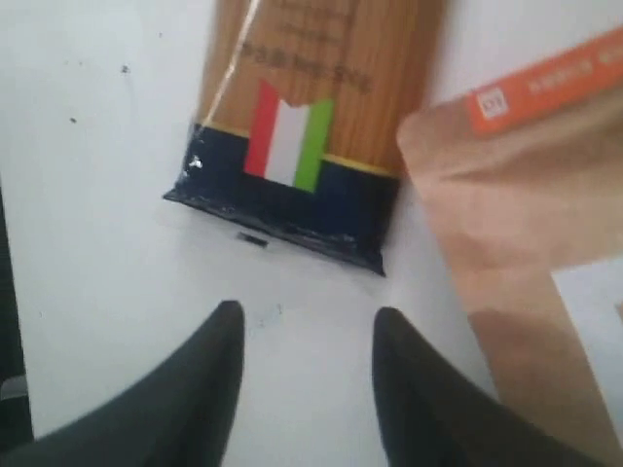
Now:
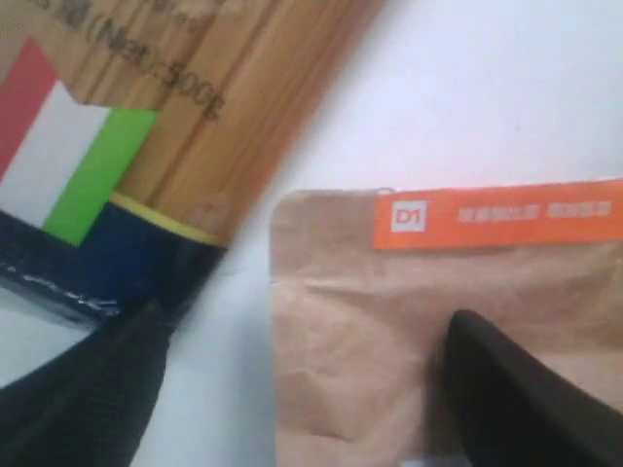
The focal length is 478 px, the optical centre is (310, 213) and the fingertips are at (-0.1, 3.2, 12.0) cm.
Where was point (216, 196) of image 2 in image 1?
[383, 141]
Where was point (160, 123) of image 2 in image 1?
[337, 104]
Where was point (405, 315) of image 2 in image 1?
[519, 176]
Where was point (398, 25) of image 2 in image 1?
out of view
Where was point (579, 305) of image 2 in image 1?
out of view
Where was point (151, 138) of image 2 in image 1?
[335, 115]
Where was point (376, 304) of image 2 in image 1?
[494, 174]
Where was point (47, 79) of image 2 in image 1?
[275, 99]
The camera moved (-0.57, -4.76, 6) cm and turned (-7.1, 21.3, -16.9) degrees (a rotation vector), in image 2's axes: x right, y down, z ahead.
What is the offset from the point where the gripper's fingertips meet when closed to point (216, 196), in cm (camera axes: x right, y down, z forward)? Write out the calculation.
Same point in image 1: (383, 141)
Lens distortion: small
With the camera's turn undone = (383, 141) rotated by (7.1, -21.3, 16.9) degrees = (233, 77)
Shift in y = 77 - 196 = -119 px
Pixels from centre = 77 - 213 = -136 px
Depth = (focal length * move down - pixels from centre * move ahead) / shift = (478 * (-4.76) - (-136) * 6) / (-119) = (-2275.28 - (-816)) / (-119) = -1459.28 / (-119) = 12.3 cm
Right of the camera = (x - centre x) * depth / focal length = (216 - 310) * 12.3 / 478 = -2.4 cm
Down from the camera = (y - centre y) * depth / focal length = (196 - 213) * 12.3 / 478 = -0.4 cm
From the fingertips = (right, down, depth) - fingertips = (-2.4, -0.4, 12.3) - (-0.1, 3.2, 12.0) = (-2.3, -3.6, 0.3) cm
Is that point where the fingertips would close? no
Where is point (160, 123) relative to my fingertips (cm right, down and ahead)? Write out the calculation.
Same point in image 1: (337, 104)
Lens distortion: small
With the camera's turn undone = (337, 104) rotated by (7.1, -21.3, 16.9) degrees = (198, 21)
Shift in y = 21 - 123 = -102 px
Pixels from centre = 21 - 213 = -192 px
Depth = (focal length * move down - pixels from centre * move ahead) / shift = (478 * (-4.76) - (-192) * 6) / (-102) = (-2275.28 - (-1152)) / (-102) = -1123.28 / (-102) = 11.0 cm
Right of the camera = (x - centre x) * depth / focal length = (160 - 310) * 11.0 / 478 = -3.5 cm
Down from the camera = (y - centre y) * depth / focal length = (123 - 213) * 11.0 / 478 = -2.1 cm
From the fingertips = (right, down, depth) - fingertips = (-3.5, -2.1, 11.0) - (-0.1, 3.2, 12.0) = (-3.4, -5.3, -1.0) cm
Is that point where the fingertips would close? no
